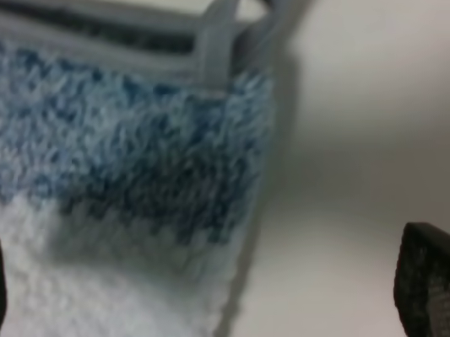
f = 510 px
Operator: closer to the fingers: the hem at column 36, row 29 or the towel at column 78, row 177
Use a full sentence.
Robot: If you compare the hem at column 36, row 29 and the towel at column 78, row 177, the one nearest the gripper jaws is the towel.
